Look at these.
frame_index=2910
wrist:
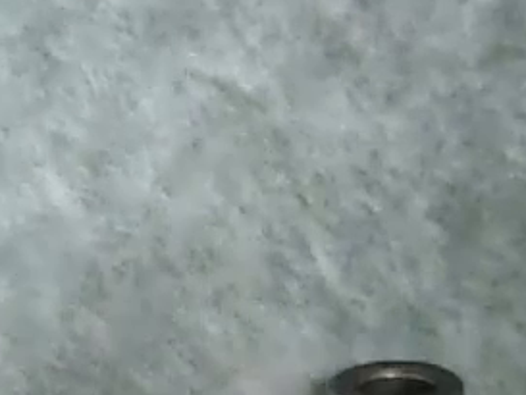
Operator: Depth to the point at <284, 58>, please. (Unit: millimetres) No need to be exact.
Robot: Around 102 millimeters.
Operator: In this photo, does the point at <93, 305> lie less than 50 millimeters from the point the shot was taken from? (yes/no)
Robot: No.
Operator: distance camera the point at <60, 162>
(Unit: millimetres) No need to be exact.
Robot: Around 117 millimeters.
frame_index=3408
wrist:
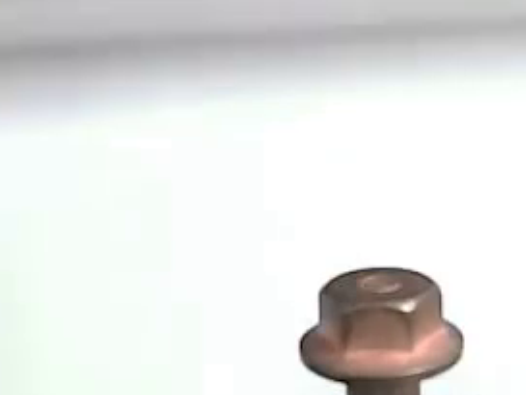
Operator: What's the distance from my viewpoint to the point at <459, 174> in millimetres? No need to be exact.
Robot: Around 453 millimeters.
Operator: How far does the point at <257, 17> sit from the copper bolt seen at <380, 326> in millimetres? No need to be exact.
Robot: Around 354 millimeters.
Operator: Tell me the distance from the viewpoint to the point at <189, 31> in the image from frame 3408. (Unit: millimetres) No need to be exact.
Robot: Around 451 millimeters.
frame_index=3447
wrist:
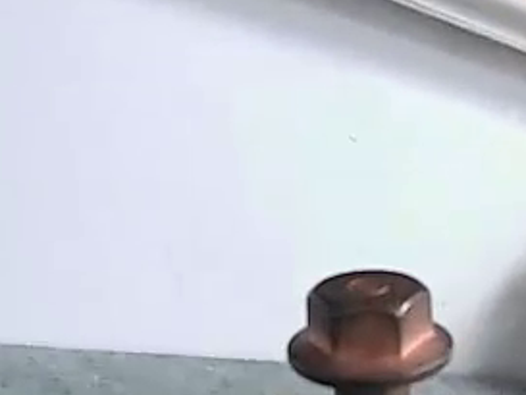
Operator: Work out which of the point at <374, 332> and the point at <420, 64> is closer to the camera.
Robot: The point at <374, 332>.
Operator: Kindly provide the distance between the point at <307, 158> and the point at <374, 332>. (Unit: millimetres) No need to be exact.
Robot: Around 422 millimeters.
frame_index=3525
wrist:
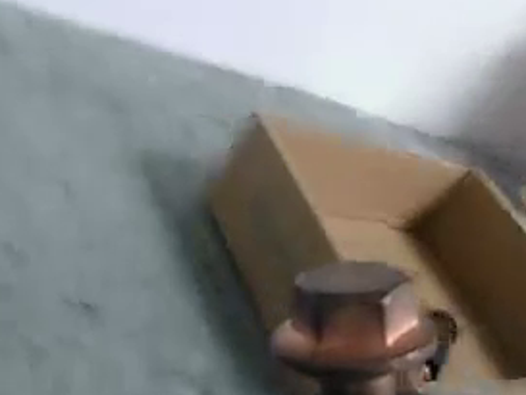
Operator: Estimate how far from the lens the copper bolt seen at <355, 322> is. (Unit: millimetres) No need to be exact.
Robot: Around 108 millimeters.
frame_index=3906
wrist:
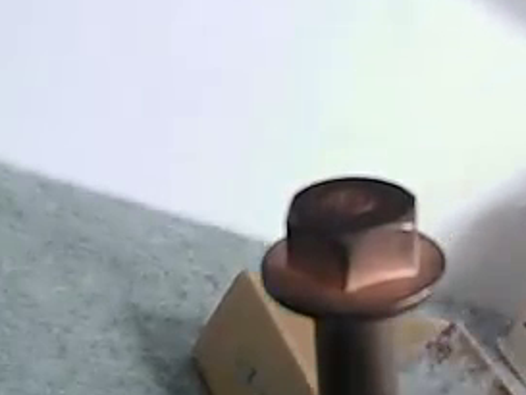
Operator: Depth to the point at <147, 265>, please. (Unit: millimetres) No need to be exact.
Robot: Around 466 millimeters.
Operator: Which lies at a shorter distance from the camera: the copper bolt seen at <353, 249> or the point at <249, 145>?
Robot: The copper bolt seen at <353, 249>.
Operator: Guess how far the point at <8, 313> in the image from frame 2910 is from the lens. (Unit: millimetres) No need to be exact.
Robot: Around 126 millimeters.
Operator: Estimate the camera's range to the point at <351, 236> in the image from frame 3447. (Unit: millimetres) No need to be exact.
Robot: Around 562 millimeters.
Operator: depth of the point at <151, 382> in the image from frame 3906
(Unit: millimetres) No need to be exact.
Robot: Around 374 millimeters.
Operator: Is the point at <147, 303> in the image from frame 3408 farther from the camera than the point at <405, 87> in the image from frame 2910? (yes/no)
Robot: Yes.
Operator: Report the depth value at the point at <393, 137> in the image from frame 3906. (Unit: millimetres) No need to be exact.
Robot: Around 566 millimeters.
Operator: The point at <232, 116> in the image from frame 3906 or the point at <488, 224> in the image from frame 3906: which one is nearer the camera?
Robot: The point at <232, 116> in the image from frame 3906.
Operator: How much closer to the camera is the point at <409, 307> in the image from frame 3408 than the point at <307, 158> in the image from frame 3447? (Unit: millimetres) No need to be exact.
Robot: 422 millimeters.
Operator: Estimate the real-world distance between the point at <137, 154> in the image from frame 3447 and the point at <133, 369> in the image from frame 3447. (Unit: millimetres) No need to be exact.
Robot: Around 121 millimeters.
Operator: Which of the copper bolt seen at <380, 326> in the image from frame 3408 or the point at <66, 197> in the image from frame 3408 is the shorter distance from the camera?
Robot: The copper bolt seen at <380, 326> in the image from frame 3408.
